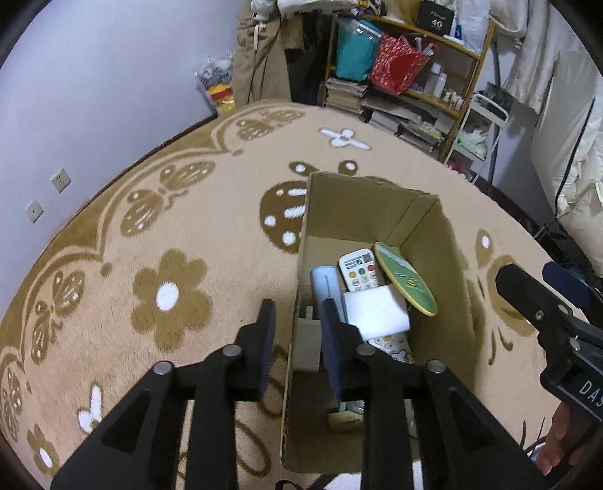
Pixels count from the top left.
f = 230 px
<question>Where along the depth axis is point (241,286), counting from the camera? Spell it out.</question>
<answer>Twenty-six centimetres.</answer>
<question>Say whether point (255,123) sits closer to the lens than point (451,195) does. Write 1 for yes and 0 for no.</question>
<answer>0</answer>
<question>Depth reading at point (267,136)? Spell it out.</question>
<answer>Forty-three centimetres.</answer>
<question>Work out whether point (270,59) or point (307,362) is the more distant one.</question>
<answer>Point (270,59).</answer>
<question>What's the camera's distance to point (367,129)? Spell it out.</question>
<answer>Forty-nine centimetres.</answer>
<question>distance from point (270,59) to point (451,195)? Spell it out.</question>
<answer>One hundred three centimetres.</answer>
